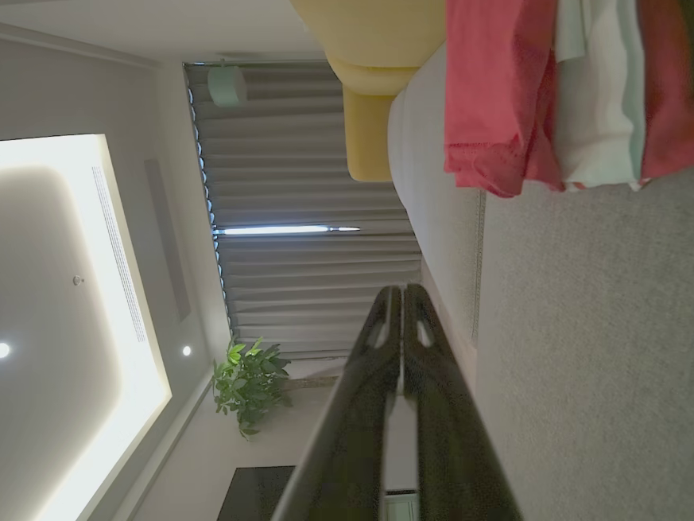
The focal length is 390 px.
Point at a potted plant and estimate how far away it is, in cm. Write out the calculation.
Position in the image: (251, 375)
Edges: (216, 410), (281, 358)
Size in pixels = sqrt((281 - 216)**2 + (410 - 358)**2) = 83 px
True size ~ 76.1 cm
Depth = focal length * true size / size in pixels = 390 * 76.1 / 83 = 357.6 cm
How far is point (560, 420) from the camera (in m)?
0.23
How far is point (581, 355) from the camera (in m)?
0.20
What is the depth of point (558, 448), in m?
0.23
